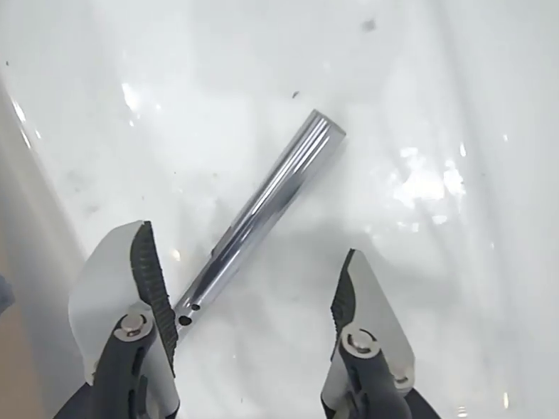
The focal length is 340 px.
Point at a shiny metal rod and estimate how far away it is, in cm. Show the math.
Location: (276, 193)
Opposite edges: (239, 212), (268, 233)
Apparent size = √((268 - 239)² + (233 - 212)²) = 36 px
True size ≈ 1.4 cm
Distance from the camera = focal length × true size / apparent size = 340 × 1.4 / 36 = 13.2 cm
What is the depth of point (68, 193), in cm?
16.7
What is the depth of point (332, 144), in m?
0.117
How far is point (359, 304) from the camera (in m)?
0.100
